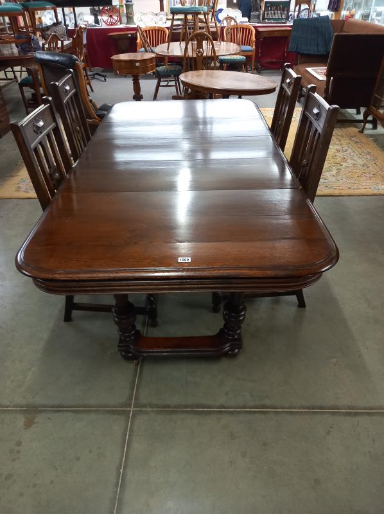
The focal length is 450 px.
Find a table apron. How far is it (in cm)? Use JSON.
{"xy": [176, 286], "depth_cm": 149.8}
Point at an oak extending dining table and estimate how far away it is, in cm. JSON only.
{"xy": [178, 218], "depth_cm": 170.3}
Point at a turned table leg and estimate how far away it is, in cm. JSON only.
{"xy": [125, 325], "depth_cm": 199.9}
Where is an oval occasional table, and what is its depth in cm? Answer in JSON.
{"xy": [227, 82], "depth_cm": 358.8}
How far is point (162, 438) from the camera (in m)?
1.86
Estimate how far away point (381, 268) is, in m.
2.70
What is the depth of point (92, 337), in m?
2.29
